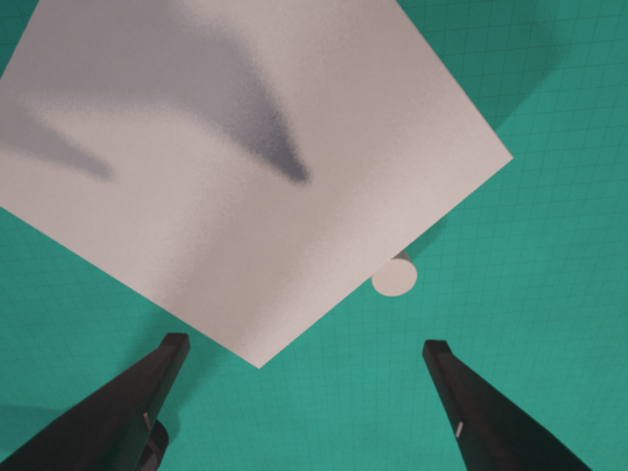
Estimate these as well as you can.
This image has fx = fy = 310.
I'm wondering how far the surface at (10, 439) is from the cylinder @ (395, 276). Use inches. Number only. 15.6
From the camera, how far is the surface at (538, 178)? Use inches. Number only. 7.9
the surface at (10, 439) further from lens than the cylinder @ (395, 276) Yes
